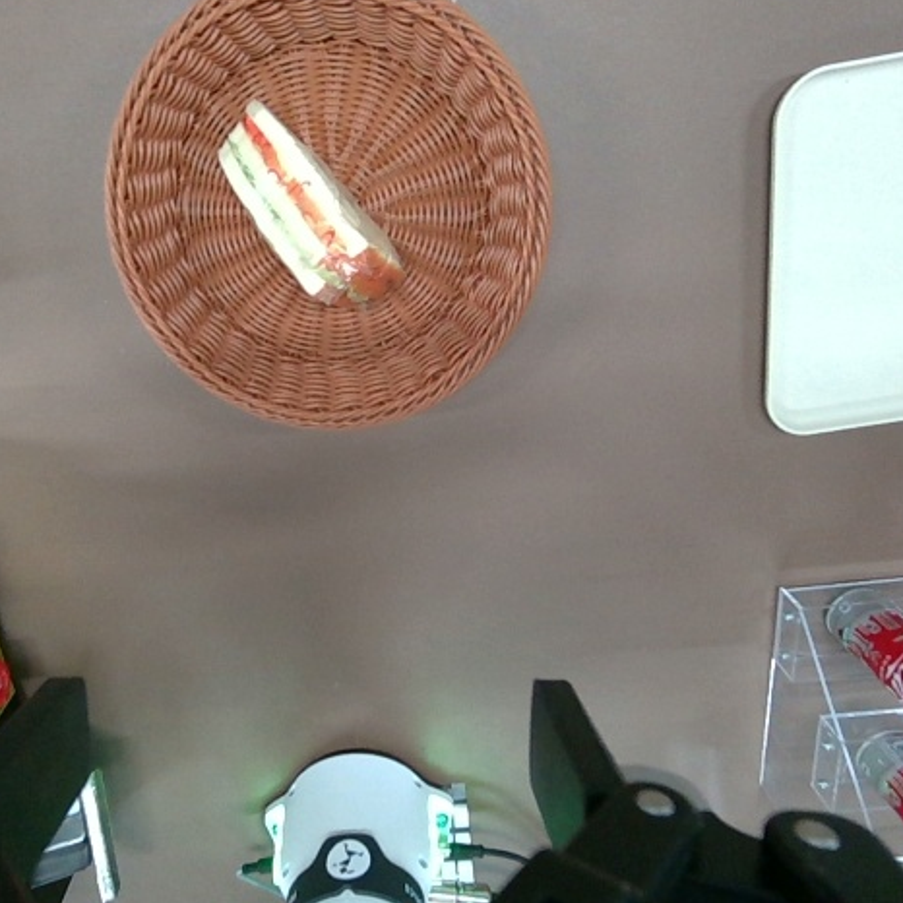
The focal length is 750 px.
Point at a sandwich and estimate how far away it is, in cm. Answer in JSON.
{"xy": [338, 254], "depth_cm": 43.4}
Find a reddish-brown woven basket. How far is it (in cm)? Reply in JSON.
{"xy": [415, 109], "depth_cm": 50.9}
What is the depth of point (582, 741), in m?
0.12
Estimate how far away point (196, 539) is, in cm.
64.8
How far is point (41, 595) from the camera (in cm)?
67.2
